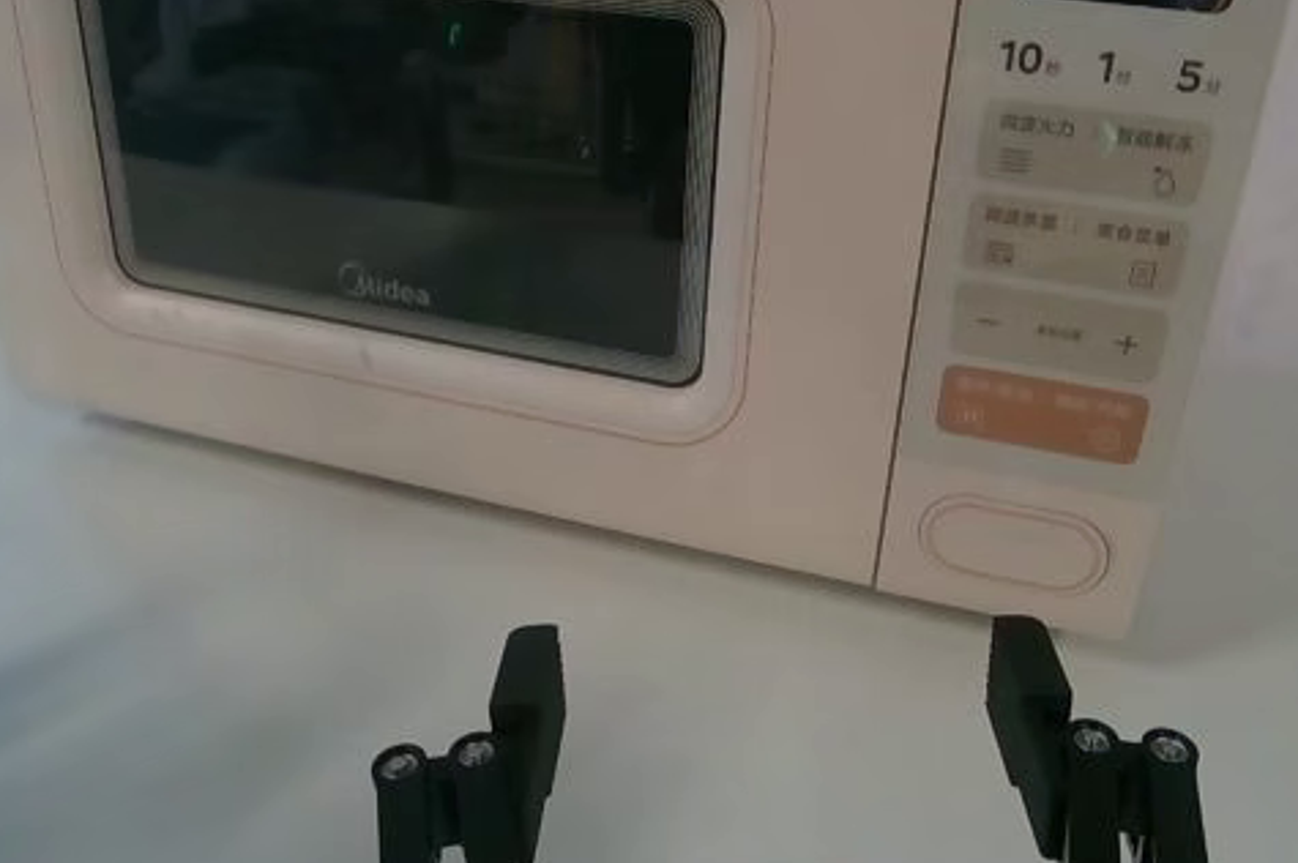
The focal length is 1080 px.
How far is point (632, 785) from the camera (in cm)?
28.9
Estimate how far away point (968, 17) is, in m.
0.284
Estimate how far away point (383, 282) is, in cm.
37.2
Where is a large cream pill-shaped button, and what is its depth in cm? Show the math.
Location: (996, 542)
Edge pixels: (921, 528), (1106, 561)
Size in pixels = √((1106 − 921)² + (561 − 528)²) = 188 px
Real size ≈ 5.7 cm
Distance from the camera = focal length × real size / size in pixels = 1080 × 5.7 / 188 = 32.7 cm
